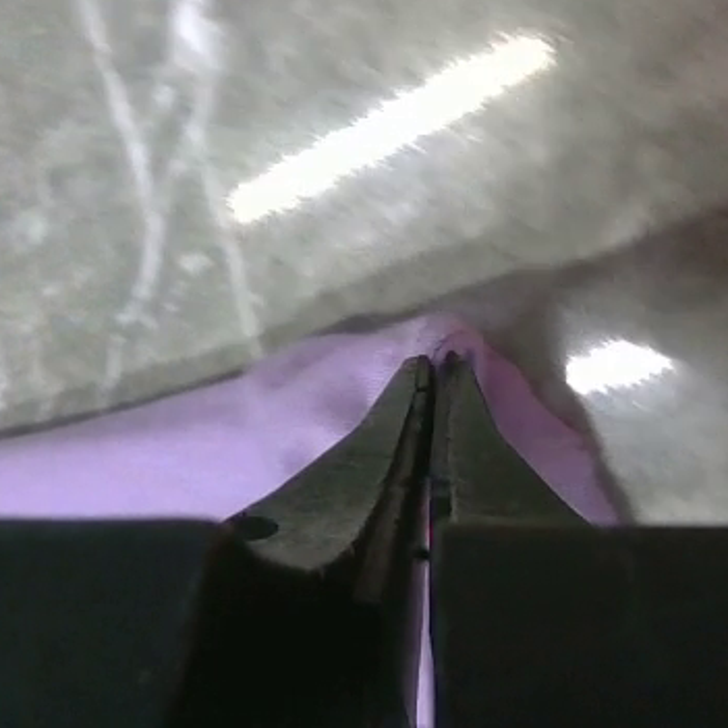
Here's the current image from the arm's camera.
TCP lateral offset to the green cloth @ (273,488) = not in this picture
